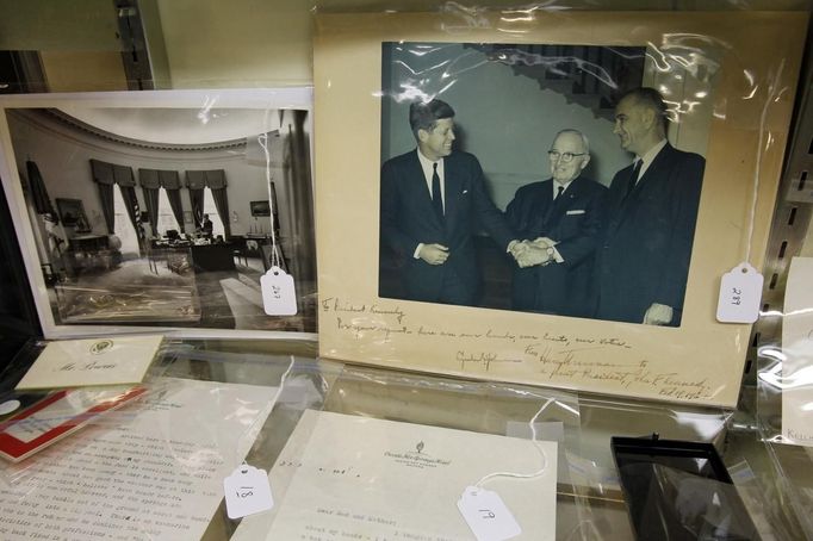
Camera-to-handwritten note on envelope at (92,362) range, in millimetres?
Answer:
560
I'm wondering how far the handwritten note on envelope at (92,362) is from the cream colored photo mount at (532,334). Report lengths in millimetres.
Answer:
368
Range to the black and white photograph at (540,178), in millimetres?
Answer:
485
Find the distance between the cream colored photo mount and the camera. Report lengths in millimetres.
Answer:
515
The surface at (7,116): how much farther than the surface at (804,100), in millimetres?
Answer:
102
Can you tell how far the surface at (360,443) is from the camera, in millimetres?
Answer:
498
